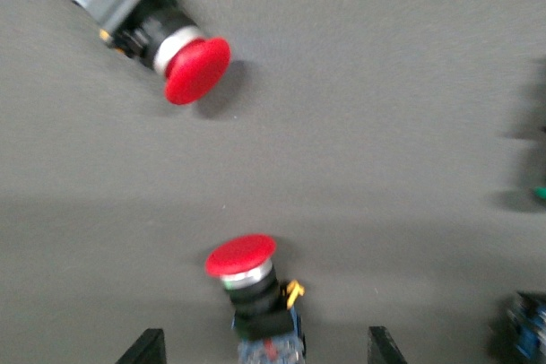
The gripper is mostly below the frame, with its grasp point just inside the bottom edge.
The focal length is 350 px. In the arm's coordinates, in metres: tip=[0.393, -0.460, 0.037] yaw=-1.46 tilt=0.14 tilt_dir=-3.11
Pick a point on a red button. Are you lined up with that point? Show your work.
Red button: at (255, 306)
Spot straight below the gripper: (270, 327)
Error right in the image: about -0.007 m
Error up in the image: about 0.012 m
Image right, in the arm's axes = (cos(yaw), sin(yaw)) = (cos(-1.46), sin(-1.46)) = (0.111, -0.994)
Image up, in the arm's axes = (-sin(yaw), cos(yaw)) = (0.994, 0.111)
Move = error right * image right + error up * image up = -0.007 * (0.111, -0.994) + 0.012 * (0.994, 0.111) = (0.011, 0.008) m
New position = tip + move = (0.393, -0.460) + (0.011, 0.008) = (0.404, -0.452) m
Distance to move = sqrt(0.011^2 + 0.008^2) = 0.014 m
Lined up (within 0.02 m)? 0.014 < 0.02, so yes
